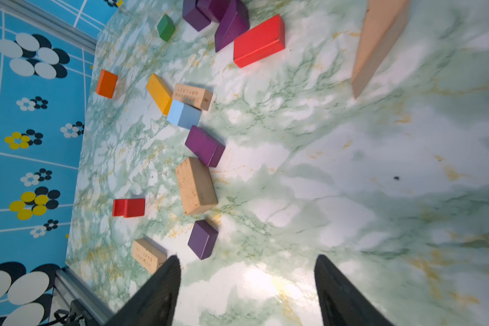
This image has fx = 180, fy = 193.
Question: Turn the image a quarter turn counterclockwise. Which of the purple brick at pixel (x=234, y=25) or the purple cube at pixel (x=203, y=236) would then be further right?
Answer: the purple cube

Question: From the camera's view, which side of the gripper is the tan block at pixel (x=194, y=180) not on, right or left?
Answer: right

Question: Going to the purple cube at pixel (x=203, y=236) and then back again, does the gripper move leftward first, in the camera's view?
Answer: yes

